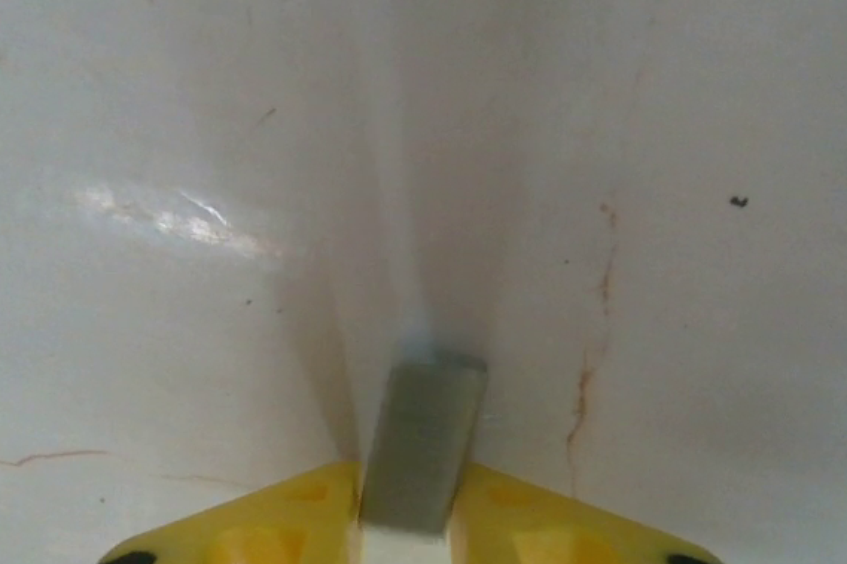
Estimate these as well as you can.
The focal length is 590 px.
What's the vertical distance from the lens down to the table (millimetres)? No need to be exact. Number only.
69
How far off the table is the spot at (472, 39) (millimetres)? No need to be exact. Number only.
0
